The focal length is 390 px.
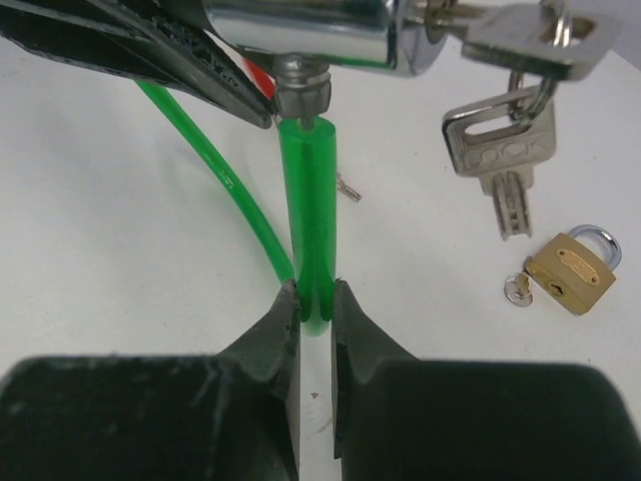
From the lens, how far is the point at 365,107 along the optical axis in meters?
0.35

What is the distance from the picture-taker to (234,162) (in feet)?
1.01

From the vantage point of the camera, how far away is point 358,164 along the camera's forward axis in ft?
1.04

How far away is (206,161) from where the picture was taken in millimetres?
281

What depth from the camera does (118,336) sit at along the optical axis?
0.764ft

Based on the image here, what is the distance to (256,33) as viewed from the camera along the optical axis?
0.07m

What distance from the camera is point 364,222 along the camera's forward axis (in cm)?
29.0

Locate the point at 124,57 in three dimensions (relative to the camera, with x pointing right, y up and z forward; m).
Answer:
(-0.057, 0.054, 0.112)

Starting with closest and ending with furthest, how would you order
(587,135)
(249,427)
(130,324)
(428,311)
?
(249,427), (130,324), (428,311), (587,135)

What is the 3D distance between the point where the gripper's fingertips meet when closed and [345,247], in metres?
0.13

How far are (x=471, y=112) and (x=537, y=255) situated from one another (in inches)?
9.21

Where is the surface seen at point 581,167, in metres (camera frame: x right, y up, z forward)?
(0.227, 0.066, 0.338)

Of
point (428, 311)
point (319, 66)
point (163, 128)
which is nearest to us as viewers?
point (319, 66)

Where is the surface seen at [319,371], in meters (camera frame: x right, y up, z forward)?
(-0.001, -0.076, 0.233)

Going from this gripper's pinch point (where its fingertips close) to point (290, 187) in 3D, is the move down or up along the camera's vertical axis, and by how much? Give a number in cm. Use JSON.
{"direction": "up", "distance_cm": 3.1}

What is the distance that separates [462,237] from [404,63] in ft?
0.81

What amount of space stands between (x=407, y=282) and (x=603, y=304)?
5.55 inches

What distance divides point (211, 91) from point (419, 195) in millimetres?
229

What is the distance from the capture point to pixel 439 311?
0.26 metres

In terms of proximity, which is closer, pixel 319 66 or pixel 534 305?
pixel 319 66

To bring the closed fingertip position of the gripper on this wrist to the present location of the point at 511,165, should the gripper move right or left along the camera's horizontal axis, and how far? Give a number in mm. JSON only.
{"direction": "right", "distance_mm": 40}

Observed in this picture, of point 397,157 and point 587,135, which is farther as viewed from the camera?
point 587,135

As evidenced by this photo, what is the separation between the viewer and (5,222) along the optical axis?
0.869 ft

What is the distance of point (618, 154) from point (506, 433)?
42.0cm

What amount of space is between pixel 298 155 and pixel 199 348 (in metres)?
0.18

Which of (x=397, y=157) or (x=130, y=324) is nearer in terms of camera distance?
(x=130, y=324)

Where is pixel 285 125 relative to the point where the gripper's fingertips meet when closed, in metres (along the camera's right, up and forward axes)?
(-0.006, 0.043, -0.064)
